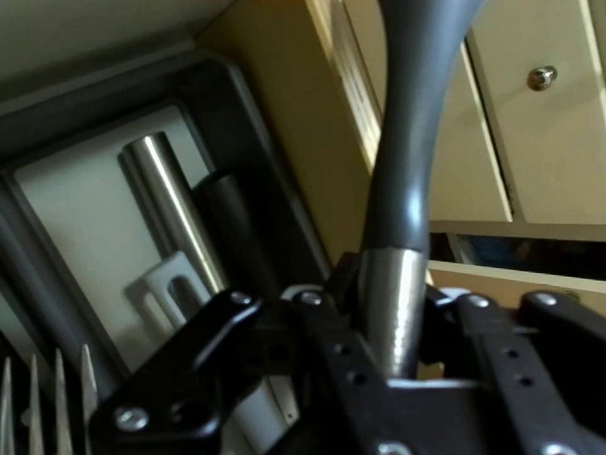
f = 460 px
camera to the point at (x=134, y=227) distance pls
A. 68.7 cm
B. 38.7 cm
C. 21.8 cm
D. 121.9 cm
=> C
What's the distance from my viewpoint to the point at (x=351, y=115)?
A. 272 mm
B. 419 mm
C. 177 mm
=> C
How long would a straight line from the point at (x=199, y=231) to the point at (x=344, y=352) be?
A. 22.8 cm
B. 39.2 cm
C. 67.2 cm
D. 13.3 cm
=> D
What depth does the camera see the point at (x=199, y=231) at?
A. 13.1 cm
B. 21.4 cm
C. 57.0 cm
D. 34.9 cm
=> B
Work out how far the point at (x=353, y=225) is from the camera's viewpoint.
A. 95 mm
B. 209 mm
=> B
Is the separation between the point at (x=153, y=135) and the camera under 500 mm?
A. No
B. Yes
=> B
